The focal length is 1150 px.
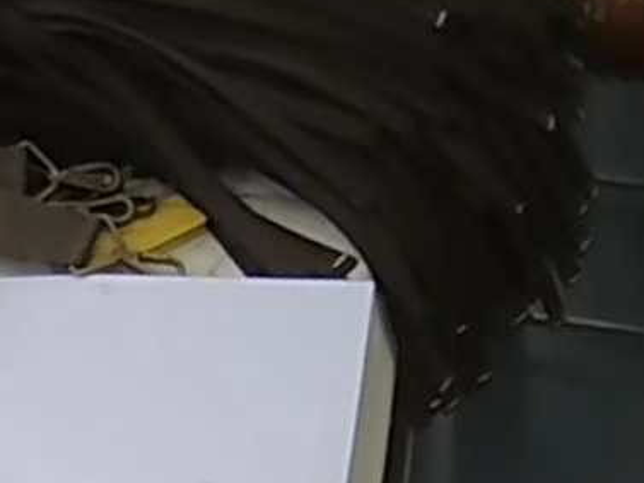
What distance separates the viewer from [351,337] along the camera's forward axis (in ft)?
1.91

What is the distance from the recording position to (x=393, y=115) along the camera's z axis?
69.3cm

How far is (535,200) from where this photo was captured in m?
0.77

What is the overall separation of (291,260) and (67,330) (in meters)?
0.13

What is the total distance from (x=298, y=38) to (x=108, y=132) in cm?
13.1

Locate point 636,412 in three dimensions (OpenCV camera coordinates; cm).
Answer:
(44.7, 24.4, 167.1)

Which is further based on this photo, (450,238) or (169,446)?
(450,238)

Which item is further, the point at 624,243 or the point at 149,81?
the point at 624,243

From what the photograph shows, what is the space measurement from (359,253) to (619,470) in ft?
3.53

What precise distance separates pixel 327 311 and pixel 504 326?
0.736 ft

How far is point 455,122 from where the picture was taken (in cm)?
72.9

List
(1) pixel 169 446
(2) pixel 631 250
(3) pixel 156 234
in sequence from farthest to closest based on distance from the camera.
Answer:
(2) pixel 631 250 > (3) pixel 156 234 > (1) pixel 169 446

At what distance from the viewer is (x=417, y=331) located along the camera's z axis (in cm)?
68.5

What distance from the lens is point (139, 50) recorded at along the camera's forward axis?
27.24 inches

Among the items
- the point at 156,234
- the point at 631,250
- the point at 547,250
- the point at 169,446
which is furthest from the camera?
the point at 631,250

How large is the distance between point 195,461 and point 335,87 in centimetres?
25.6

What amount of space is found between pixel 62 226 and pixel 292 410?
0.633 feet

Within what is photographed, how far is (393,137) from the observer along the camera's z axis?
693mm

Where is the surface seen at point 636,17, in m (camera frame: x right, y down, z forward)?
(0.374, -0.267, 1.401)

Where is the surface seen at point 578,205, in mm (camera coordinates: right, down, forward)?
(183, -26, 838)

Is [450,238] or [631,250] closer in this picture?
[450,238]

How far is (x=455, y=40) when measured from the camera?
2.359ft

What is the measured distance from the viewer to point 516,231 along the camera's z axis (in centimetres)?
77.3
